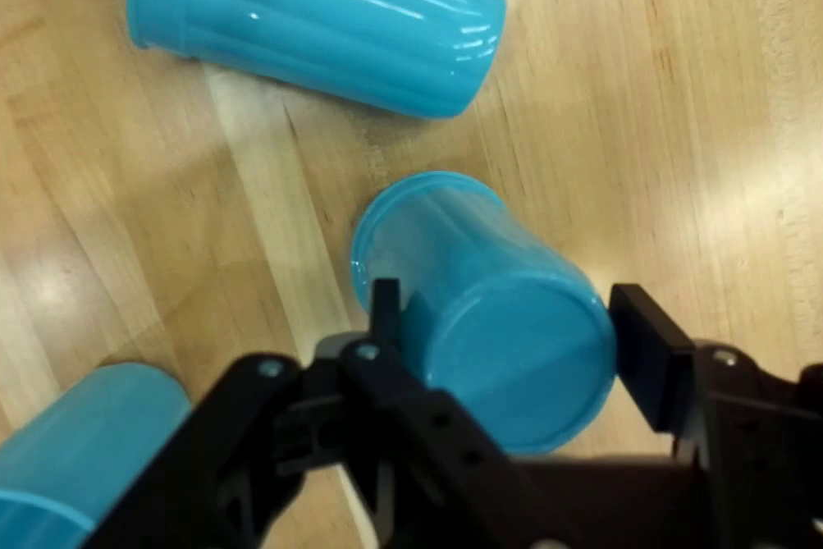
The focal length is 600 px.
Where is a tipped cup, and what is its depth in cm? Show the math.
Position in the image: (320, 32)
Edges: (132, 38), (500, 38)
Apparent size = 500 − 132 = 368 px
True size ≈ 12.6 cm
Depth = focal length × true size ÷ apparent size = 600 × 12.6 ÷ 368 = 20.5 cm
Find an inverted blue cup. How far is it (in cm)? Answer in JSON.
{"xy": [524, 368], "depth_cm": 14.7}
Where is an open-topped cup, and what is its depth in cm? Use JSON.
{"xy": [65, 442], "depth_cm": 17.8}
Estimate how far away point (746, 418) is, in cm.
9.8
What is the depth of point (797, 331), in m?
0.307
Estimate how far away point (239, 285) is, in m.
0.270
